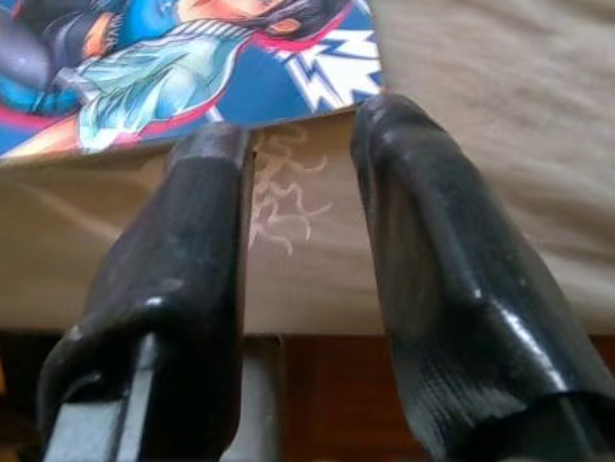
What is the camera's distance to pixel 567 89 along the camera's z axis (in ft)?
0.672

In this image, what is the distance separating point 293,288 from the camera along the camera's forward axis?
0.707 ft

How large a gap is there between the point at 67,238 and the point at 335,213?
10.9 cm

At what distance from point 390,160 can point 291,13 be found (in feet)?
0.445

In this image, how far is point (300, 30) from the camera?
191mm

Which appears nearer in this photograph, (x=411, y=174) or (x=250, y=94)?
(x=411, y=174)

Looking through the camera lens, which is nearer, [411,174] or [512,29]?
[411,174]

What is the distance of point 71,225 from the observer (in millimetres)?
206

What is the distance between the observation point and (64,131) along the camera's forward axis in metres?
0.185

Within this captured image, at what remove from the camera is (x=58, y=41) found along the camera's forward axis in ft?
0.623

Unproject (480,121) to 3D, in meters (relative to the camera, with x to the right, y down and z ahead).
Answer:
(0.068, -0.043, 0.204)

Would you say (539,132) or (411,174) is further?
(539,132)

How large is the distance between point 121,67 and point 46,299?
0.107 meters

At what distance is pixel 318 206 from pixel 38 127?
0.108 m

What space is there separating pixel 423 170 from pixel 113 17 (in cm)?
16.7

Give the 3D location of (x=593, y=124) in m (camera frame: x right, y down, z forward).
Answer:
(0.112, -0.042, 0.204)

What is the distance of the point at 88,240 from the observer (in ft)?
0.684

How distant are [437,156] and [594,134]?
16.3 cm

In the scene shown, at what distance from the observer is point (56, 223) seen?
0.676 feet

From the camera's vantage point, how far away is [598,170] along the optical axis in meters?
0.204

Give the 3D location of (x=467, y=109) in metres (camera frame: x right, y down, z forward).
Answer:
(0.063, -0.048, 0.204)
